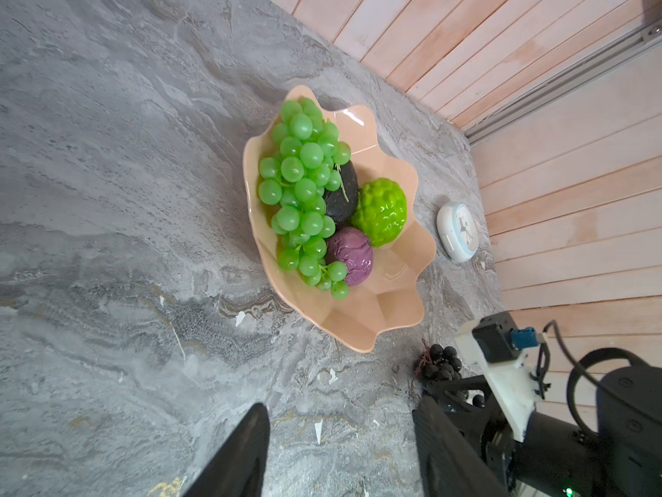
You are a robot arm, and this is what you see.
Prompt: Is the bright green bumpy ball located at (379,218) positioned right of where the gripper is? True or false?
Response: true

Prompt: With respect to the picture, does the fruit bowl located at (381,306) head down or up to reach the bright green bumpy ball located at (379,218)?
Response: up

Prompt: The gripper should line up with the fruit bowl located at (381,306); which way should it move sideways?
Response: right

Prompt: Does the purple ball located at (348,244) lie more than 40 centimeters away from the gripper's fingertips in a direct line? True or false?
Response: false

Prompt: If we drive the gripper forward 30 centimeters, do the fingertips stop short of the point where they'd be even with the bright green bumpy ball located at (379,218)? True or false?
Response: false

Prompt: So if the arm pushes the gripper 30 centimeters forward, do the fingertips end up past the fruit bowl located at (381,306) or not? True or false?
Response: true

